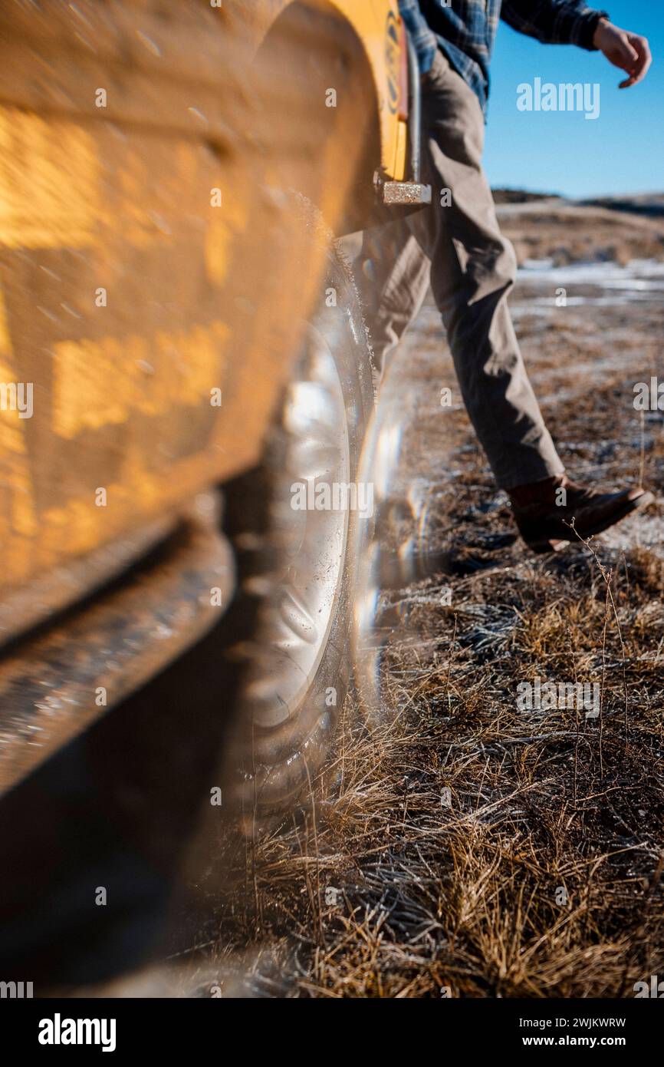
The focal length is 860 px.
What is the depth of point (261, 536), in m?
1.119
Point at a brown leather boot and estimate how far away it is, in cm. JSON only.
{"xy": [568, 507], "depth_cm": 158.3}
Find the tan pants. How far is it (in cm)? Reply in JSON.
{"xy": [458, 282], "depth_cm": 154.1}
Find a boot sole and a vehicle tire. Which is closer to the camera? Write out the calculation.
Boot sole: pixel (597, 527), depth ≈ 158.3 cm
Vehicle tire: pixel (305, 550), depth ≈ 119.6 cm
Depths: 119.6 < 158.3
Closer: vehicle tire
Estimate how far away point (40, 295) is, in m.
0.899
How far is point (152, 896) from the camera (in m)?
1.063
